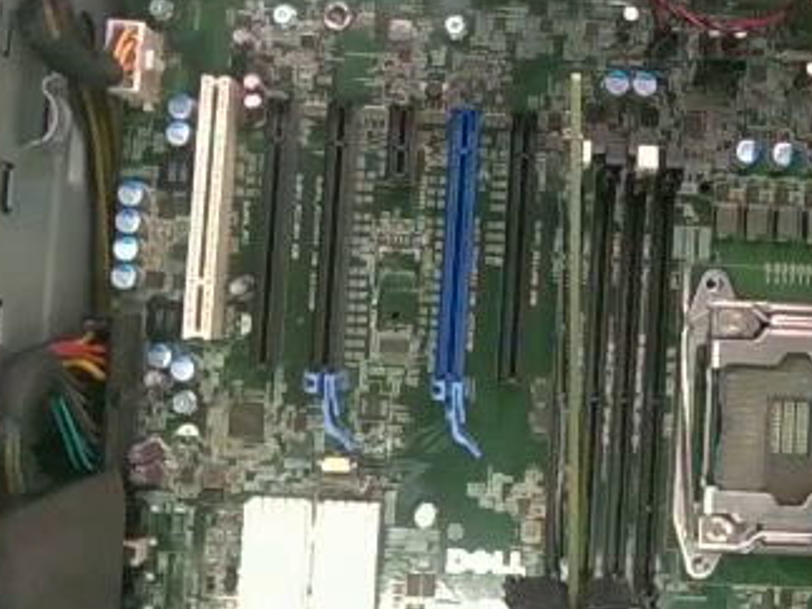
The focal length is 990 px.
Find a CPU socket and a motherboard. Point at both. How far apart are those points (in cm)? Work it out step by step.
CPU socket: pixel (790, 426), depth ≈ 33.4 cm
Motherboard: pixel (808, 346), depth ≈ 32.9 cm
Difference in the image plane ≈ 2.8 cm
Depth difference = 33.4 - 32.9 = 0.5 cm
Straight-line distance = √(difference in the image plane² + depth difference²) = √(2.8² + 0.5²) = 2.8 cm
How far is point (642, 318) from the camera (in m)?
0.334
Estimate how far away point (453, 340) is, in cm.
32.8
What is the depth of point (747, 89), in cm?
34.2
